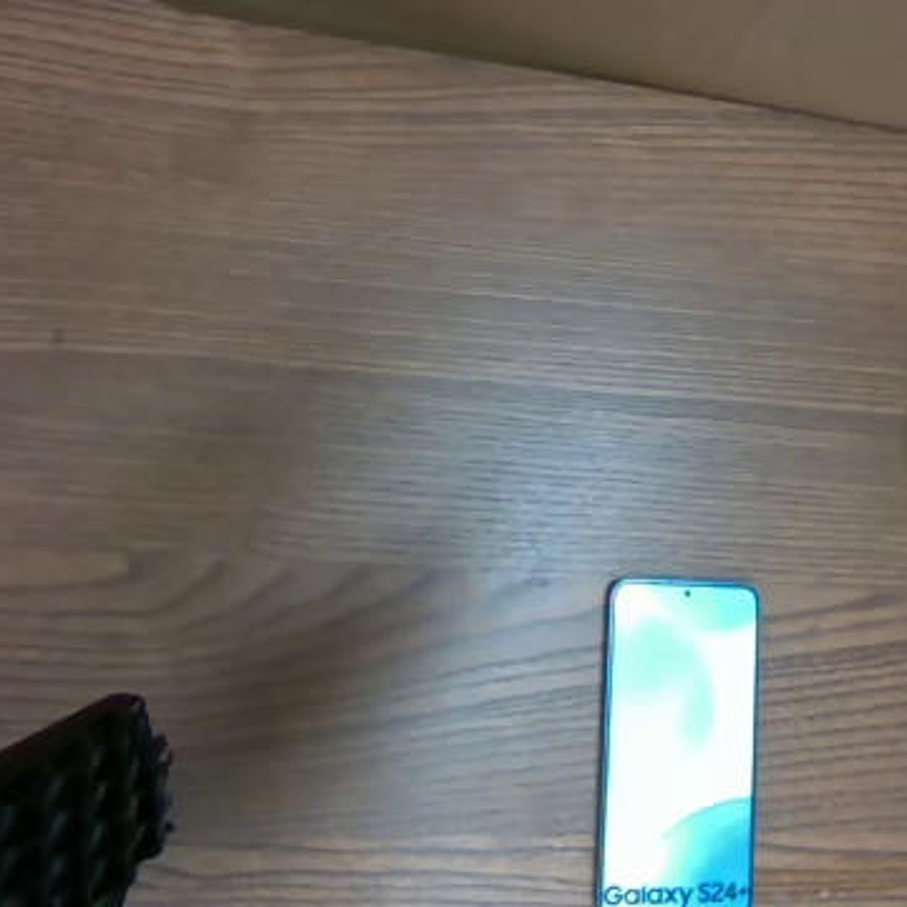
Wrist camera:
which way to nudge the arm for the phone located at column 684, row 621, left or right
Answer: Pretty sure it's right.
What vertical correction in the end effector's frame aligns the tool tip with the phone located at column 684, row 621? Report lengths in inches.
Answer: Move 7 in down.
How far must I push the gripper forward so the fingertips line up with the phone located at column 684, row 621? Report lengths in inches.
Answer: 10 in or so.
